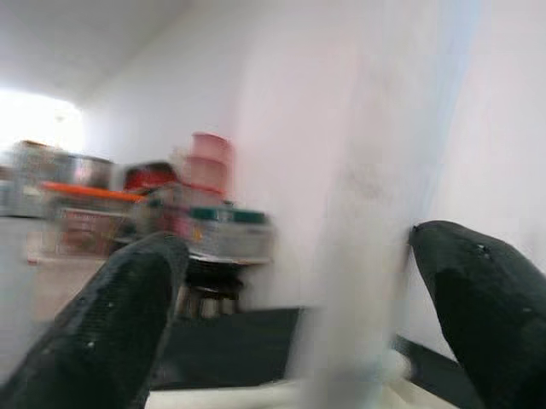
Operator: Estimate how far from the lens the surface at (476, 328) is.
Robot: About 68 millimetres.
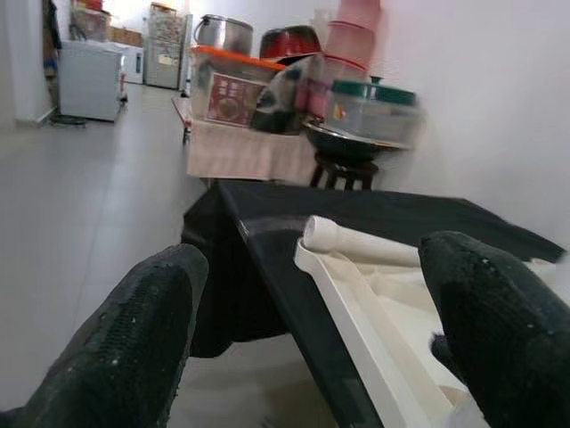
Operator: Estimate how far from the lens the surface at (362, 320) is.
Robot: About 456 millimetres.
